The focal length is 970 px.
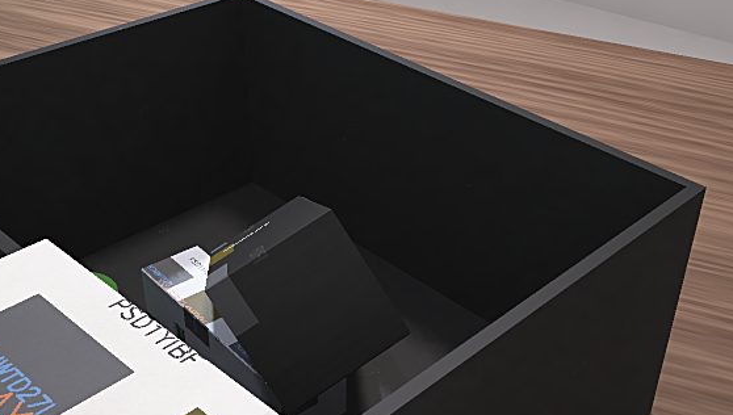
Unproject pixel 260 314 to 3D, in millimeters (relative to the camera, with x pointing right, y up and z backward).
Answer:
(-50, -51, -461)

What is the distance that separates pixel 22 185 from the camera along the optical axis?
2.232 ft

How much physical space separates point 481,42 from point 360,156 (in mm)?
443

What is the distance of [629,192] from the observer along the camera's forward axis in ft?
1.804

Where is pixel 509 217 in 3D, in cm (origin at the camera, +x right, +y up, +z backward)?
(9.3, -0.6, -62.9)

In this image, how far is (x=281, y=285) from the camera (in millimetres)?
461

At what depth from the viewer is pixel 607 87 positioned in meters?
1.018

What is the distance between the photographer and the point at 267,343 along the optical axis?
1.514 feet

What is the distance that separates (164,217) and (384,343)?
1.189 feet

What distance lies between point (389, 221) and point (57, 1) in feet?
2.157

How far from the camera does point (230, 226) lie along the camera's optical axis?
0.781 meters

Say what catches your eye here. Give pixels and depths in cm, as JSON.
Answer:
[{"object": "box", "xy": [301, 301], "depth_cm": 46.3}]

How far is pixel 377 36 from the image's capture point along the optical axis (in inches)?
44.13

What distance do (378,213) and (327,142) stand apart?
0.068m

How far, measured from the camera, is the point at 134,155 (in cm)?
73.8
